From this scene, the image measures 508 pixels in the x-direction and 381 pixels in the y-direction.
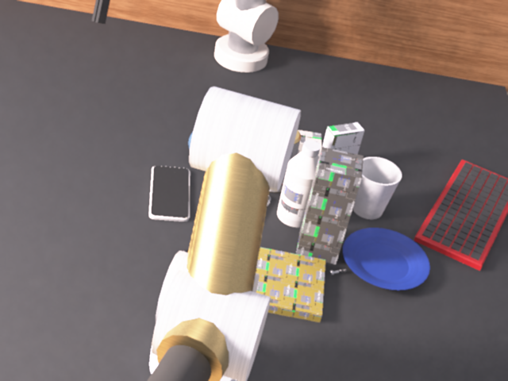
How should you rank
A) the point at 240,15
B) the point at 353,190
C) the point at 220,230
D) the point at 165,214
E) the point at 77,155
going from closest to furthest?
1. the point at 220,230
2. the point at 353,190
3. the point at 165,214
4. the point at 77,155
5. the point at 240,15

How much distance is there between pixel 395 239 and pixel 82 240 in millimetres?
561

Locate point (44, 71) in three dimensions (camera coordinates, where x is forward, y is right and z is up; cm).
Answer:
(182.9, -45.0, 25.4)

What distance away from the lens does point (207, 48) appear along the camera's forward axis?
6.601 ft

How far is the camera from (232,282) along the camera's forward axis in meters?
1.010

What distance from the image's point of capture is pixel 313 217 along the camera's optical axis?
1445 millimetres

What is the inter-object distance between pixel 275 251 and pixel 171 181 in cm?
25.6

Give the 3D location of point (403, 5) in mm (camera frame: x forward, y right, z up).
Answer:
(1985, 348, 429)

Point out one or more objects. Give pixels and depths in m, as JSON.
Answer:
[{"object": "phone", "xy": [170, 194], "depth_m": 1.567}, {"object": "keyboard", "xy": [467, 215], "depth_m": 1.647}]

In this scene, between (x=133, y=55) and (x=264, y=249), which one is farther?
(x=133, y=55)

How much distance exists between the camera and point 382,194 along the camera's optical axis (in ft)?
5.133

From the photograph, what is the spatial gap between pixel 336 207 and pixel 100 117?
574 mm

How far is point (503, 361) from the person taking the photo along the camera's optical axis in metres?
1.385

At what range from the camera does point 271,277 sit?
1.427 metres

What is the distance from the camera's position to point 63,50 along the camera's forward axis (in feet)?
6.257

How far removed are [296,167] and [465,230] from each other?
360 millimetres

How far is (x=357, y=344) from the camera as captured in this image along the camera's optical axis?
1364 mm

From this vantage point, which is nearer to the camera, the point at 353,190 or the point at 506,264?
the point at 353,190
